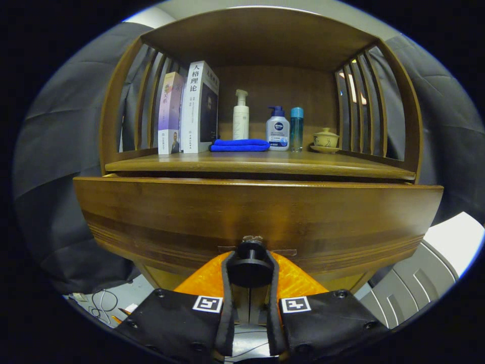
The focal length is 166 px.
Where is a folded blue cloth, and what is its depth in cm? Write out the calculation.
Position in the image: (239, 147)
Edges: (211, 145), (269, 145)
Size in the image = 269 − 211 = 58 px
Physical size ≈ 13.5 cm
Distance = focal length × physical size / size in the image = 166 × 13.5 / 58 = 38.6 cm
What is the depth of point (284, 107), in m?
0.477
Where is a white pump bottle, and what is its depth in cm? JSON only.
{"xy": [240, 116], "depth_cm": 40.0}
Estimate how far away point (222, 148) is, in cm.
35.8
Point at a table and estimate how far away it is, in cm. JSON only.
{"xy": [251, 164], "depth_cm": 18.7}
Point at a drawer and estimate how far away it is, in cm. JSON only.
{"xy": [256, 212], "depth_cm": 13.0}
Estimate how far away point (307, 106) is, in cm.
46.8
